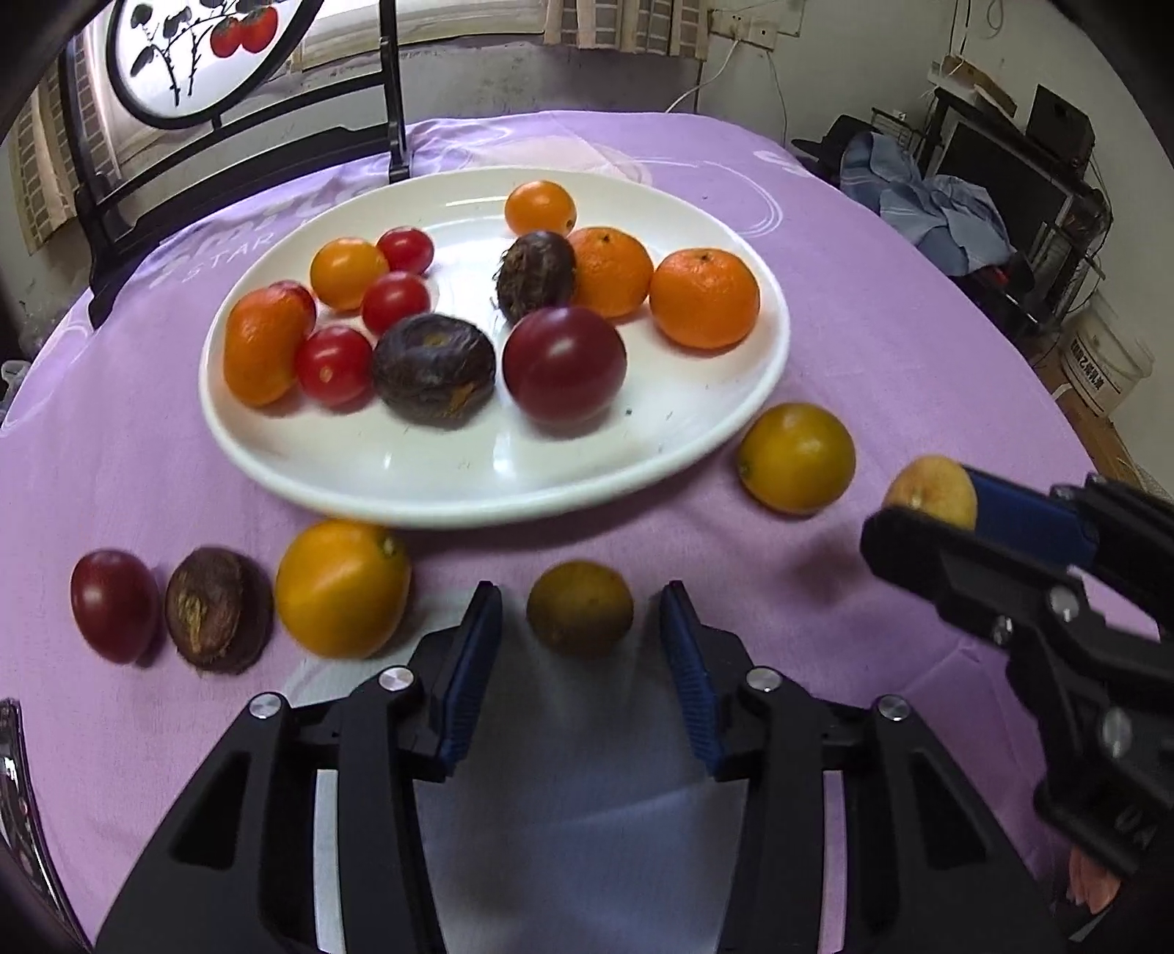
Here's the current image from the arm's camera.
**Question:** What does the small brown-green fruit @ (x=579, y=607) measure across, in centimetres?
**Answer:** Something like 2.7cm.

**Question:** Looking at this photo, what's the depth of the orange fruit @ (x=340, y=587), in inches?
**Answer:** The camera is 3.6in from the orange fruit @ (x=340, y=587).

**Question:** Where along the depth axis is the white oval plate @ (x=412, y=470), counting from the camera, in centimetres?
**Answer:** The white oval plate @ (x=412, y=470) sits about 13.9cm away.

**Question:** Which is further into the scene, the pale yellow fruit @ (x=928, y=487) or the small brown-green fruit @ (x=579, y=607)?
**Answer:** My answer is the small brown-green fruit.

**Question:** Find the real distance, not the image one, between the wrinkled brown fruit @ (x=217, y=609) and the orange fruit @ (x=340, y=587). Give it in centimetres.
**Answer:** Just about 5.5cm.

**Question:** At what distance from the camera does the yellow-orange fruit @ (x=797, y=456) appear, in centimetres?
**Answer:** About 12.8cm.

